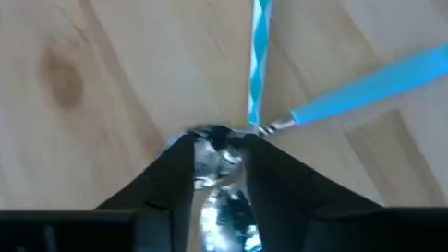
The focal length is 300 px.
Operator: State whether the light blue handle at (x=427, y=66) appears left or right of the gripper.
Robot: Right, no doubt.
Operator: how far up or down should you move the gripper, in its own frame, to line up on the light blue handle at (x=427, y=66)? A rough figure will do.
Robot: Shift 2 centimetres up.
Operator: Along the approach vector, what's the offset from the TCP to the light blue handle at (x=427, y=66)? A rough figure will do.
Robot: I'd say 4 centimetres.
